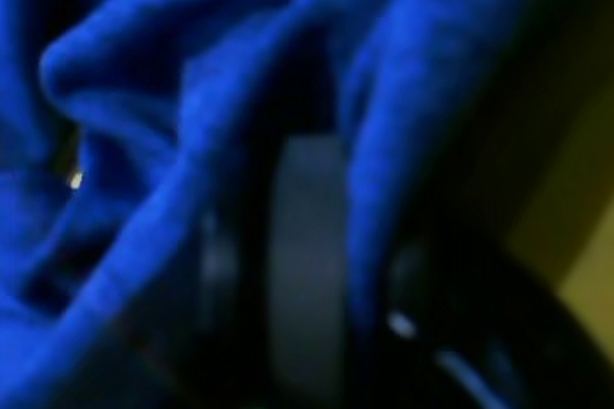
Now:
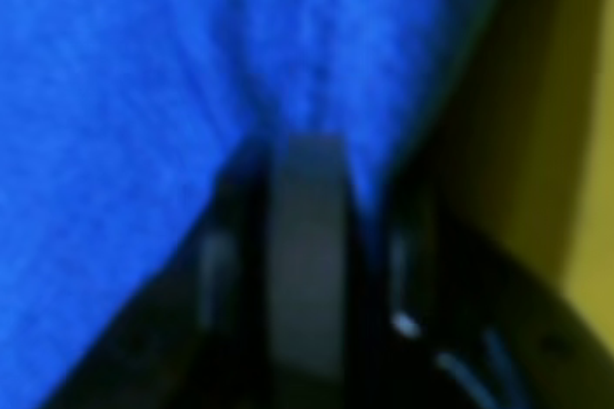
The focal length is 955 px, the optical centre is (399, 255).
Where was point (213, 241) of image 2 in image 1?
on the gripper
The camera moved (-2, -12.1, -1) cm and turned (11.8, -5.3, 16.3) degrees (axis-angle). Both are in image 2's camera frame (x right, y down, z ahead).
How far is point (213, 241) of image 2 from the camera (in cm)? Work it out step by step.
Match in image 1: it moves with the camera, so can't triangulate
Estimated depth ≈ 9.5 cm
